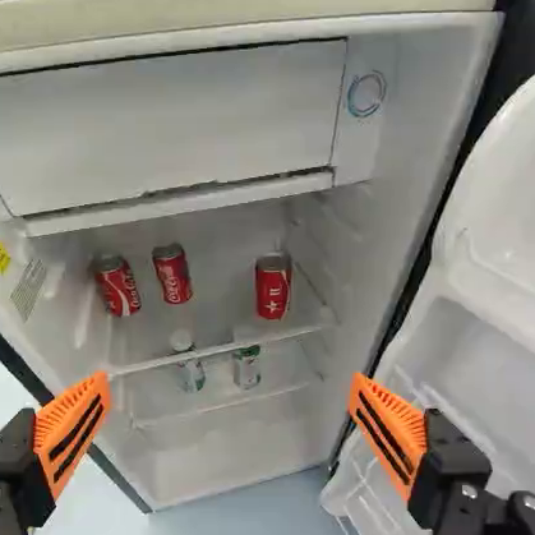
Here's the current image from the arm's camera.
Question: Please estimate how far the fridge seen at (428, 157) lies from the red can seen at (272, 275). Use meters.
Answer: ~0.240 meters.

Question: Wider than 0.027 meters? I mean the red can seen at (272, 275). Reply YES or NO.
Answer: YES.

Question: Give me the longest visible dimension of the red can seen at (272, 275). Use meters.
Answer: ~0.106 meters.

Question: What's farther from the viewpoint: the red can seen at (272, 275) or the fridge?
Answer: The red can.

